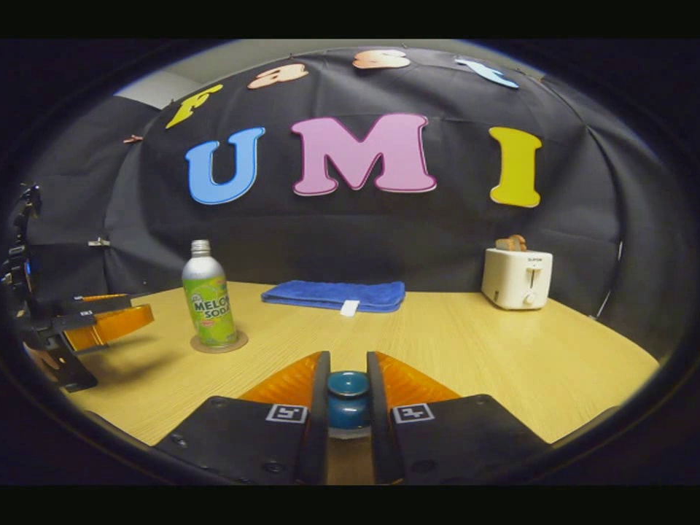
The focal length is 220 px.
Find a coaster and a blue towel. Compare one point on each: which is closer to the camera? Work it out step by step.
Coaster: pixel (198, 345), depth ≈ 26.2 cm
Blue towel: pixel (380, 297), depth ≈ 51.3 cm
Comparison: 26.2 < 51.3
Closer: coaster
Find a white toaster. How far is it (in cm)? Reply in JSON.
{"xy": [516, 274], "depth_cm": 35.5}
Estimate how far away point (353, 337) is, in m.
0.34
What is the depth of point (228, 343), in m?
0.28
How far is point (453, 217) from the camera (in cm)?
48.9
